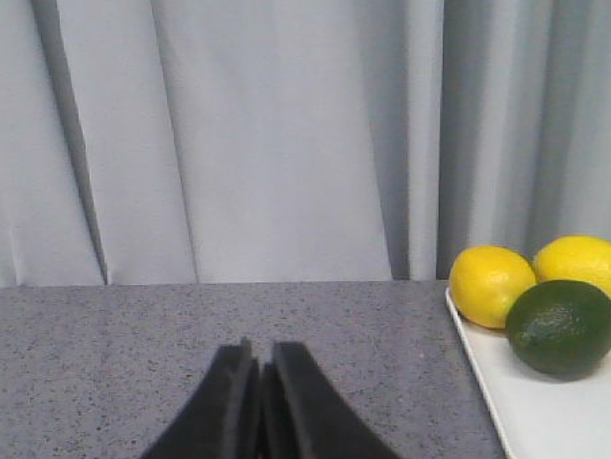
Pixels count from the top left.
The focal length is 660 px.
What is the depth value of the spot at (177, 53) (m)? 0.577
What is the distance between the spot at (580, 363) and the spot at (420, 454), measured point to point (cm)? 13.7
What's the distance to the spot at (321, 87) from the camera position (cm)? 58.2
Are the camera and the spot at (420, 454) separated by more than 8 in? yes
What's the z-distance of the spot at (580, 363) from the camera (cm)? 47.6
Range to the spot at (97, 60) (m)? 0.548
